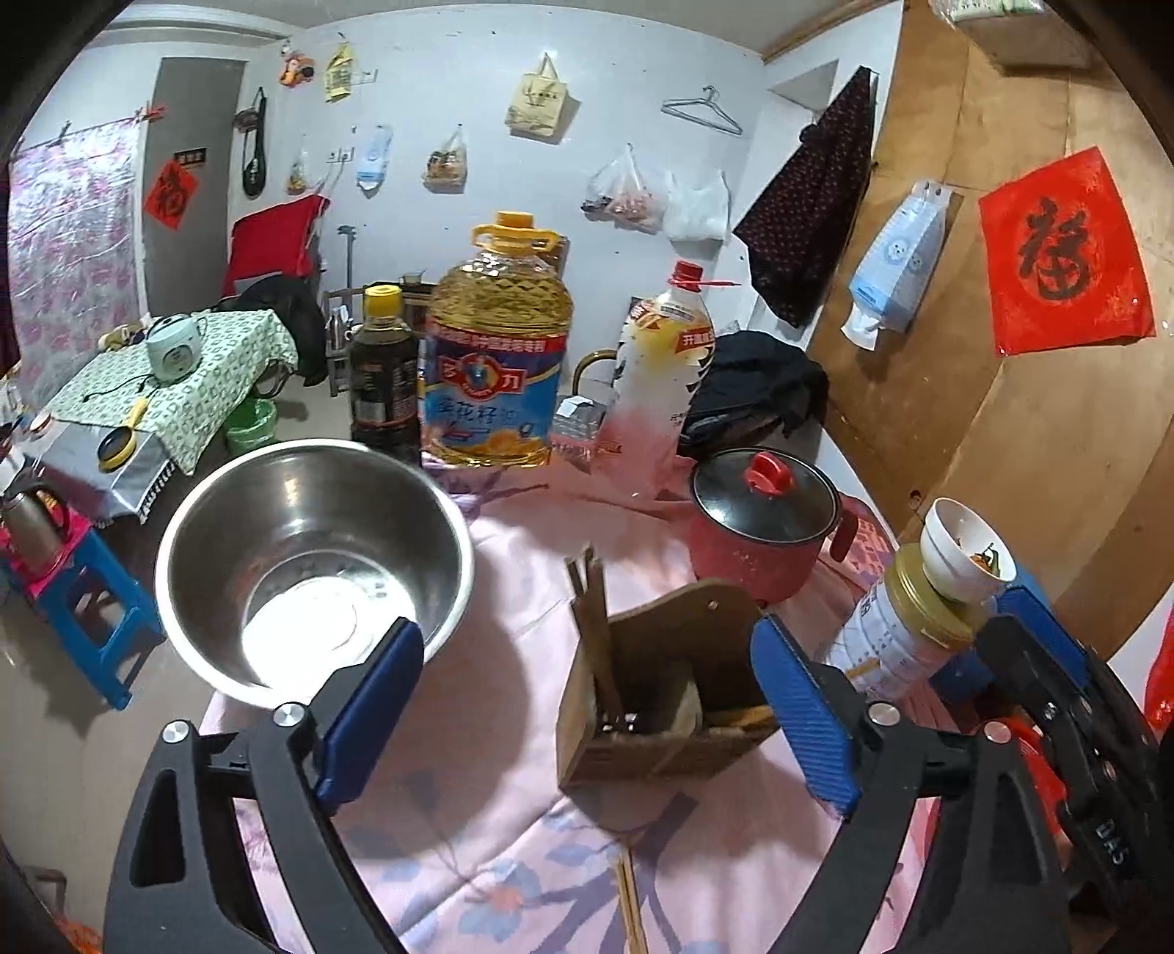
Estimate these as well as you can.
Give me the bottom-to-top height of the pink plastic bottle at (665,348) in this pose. approx. 11.4 in
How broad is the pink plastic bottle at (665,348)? approx. 3.6 in
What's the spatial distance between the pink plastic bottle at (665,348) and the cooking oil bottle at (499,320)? approx. 6.9 in
